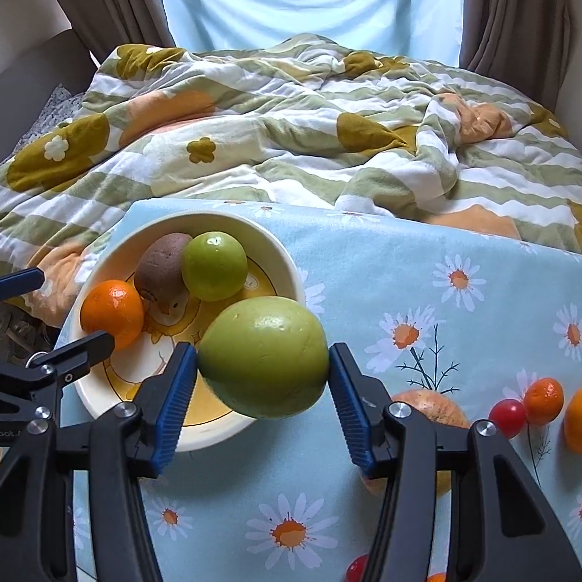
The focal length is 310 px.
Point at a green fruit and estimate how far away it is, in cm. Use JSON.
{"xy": [263, 354], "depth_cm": 10.2}
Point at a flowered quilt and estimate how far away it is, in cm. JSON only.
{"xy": [310, 121], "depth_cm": 59.7}
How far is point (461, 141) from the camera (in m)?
0.556
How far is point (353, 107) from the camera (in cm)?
69.0
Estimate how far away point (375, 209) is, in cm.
41.7
